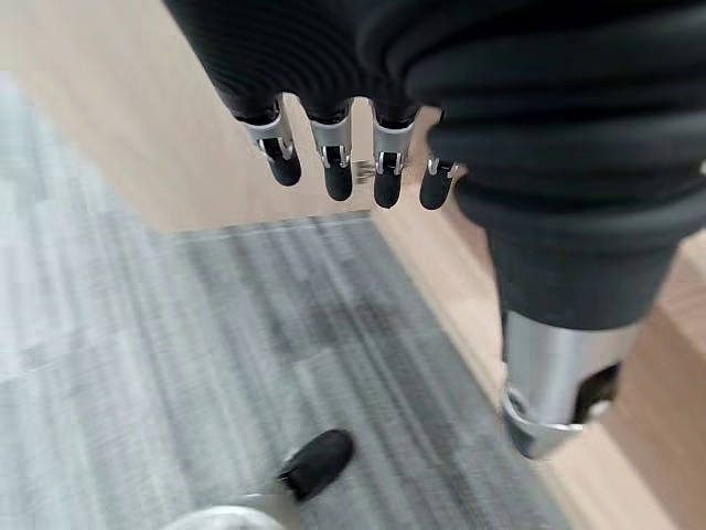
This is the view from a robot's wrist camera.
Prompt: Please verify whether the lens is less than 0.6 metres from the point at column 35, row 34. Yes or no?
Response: Yes

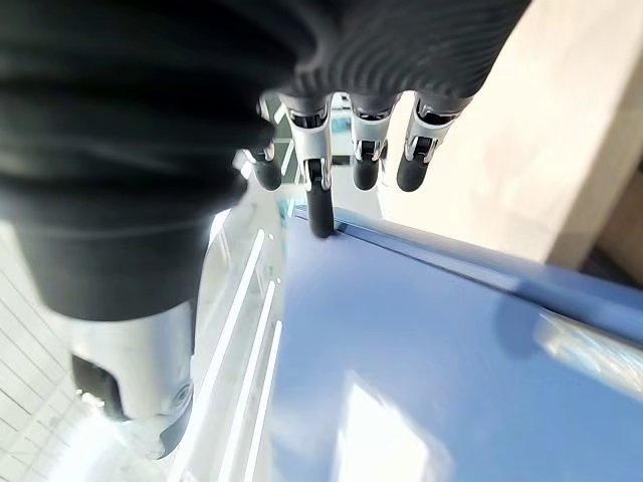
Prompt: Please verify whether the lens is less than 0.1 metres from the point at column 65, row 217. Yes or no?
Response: Yes

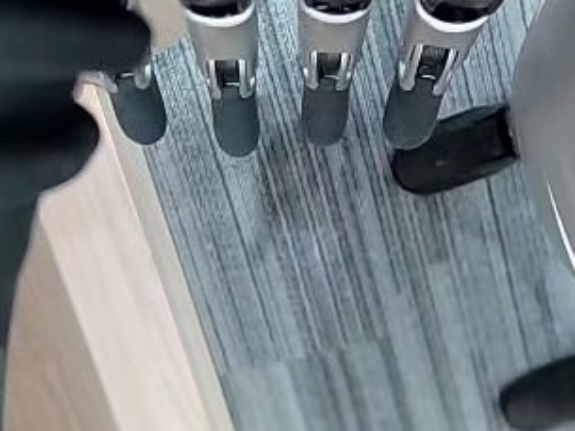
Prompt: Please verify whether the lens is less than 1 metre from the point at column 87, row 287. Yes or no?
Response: Yes

